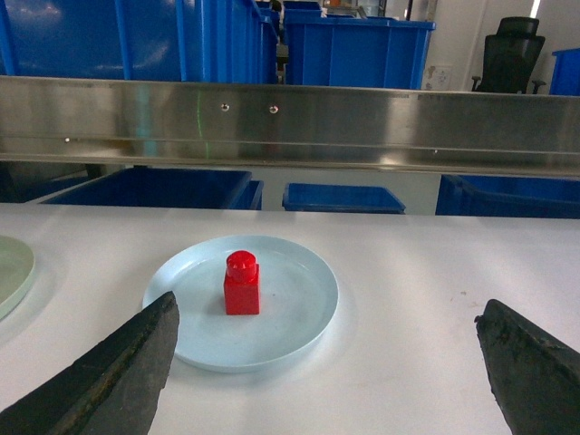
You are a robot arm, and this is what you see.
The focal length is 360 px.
Is it the point at [430, 109] or the point at [334, 34] that's closer to the camera? Tell me briefly.
Answer: Pretty sure it's the point at [430, 109].
What's the camera depth reading for the point at [541, 294]? A rough figure will do. Tell me briefly.
Answer: Roughly 0.40 m from the viewpoint.
How far does the camera sit from the point at [304, 340]? A rough figure will do. Tell me briefly.
Answer: It's about 0.32 m away.
Need to know the nearer one: the point at [73, 47] or the point at [231, 319]. Tell me briefly.
Answer: Closer: the point at [231, 319]
distance from camera to the point at [285, 251]? A rough figure will do. Tell me briefly.
Answer: It's roughly 0.42 m from the lens.
Give an estimate of the distance between the point at [231, 319] and the point at [334, 34]. A rough figure will do. Tell me briefly.
Answer: I'd say 0.73 m.
